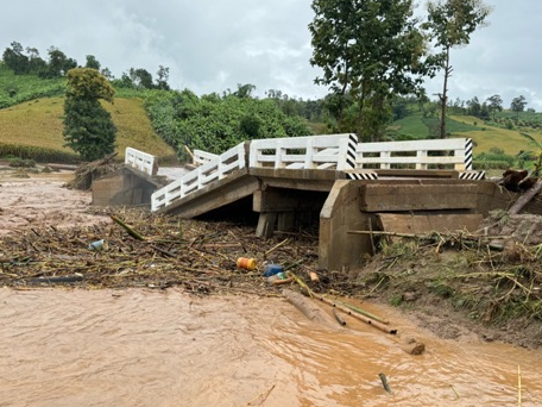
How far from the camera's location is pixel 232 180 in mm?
12337

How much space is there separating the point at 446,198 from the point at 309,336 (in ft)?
16.8

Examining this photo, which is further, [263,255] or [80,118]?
[80,118]

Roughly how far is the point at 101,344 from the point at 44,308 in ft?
5.29

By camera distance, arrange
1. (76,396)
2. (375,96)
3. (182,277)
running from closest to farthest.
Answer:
(76,396) → (182,277) → (375,96)

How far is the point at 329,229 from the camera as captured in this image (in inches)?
341

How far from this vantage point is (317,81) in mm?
23199

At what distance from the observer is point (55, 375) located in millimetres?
4608

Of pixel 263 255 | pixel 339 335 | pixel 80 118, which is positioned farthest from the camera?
pixel 80 118

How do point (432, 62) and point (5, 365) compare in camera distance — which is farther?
point (432, 62)

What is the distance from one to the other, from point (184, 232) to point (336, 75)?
1354cm

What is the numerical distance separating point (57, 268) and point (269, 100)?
5704cm

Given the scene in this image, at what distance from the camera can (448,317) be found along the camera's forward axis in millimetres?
6767

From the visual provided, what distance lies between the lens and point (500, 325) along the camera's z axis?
6.33 meters

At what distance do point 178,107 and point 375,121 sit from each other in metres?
39.8

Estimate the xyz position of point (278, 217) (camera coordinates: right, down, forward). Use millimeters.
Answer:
(177, 336, 12287)

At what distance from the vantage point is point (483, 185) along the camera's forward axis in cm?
1038

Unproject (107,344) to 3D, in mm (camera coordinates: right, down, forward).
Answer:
(-1848, 1591, 5479)

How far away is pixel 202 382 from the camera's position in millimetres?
4672

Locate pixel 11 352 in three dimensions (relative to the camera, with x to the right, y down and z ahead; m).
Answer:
(-2.76, 1.59, 5.08)

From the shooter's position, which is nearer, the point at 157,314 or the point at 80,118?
the point at 157,314

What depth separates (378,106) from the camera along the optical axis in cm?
2427

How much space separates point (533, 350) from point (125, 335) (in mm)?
4651
